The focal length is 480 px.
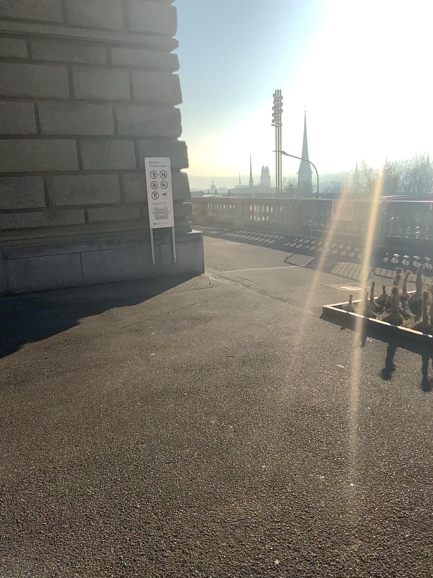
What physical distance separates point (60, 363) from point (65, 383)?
483mm

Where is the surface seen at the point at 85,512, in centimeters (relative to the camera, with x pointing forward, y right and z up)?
(228, -62, -109)

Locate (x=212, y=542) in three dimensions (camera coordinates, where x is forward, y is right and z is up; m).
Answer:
(2.06, -0.02, -1.11)

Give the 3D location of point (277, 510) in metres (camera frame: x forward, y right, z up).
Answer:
(2.25, 0.29, -1.07)

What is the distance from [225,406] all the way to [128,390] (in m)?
0.78

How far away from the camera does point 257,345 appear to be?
456 centimetres

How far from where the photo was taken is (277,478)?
8.18ft

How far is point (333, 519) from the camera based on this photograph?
2.18 m

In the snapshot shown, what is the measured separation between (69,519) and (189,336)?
267 centimetres

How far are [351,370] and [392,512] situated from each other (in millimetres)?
1108

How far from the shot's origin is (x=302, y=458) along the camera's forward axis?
2.67m

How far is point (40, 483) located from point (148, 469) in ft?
1.86

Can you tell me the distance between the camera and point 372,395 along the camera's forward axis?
3455 mm

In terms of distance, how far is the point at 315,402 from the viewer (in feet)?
11.1

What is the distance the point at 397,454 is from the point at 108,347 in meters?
2.79

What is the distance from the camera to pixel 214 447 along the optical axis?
2824 mm

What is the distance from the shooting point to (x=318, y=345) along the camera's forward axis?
4.50m

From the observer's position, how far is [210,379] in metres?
3.82
